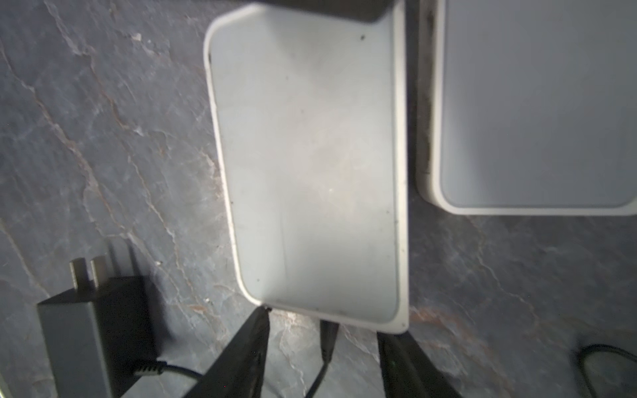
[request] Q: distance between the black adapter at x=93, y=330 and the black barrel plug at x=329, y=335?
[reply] 112 millimetres
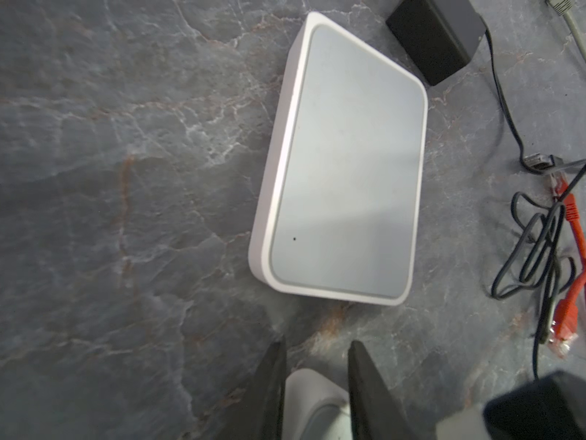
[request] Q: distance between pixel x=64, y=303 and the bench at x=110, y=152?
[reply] 47 millimetres
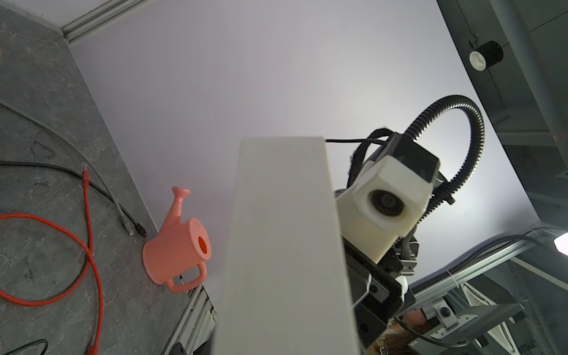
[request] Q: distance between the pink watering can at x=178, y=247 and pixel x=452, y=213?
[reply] 727 millimetres
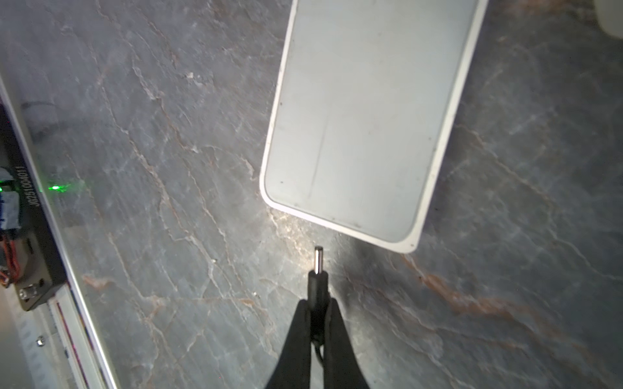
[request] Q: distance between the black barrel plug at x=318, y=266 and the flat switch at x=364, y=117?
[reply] 59 millimetres
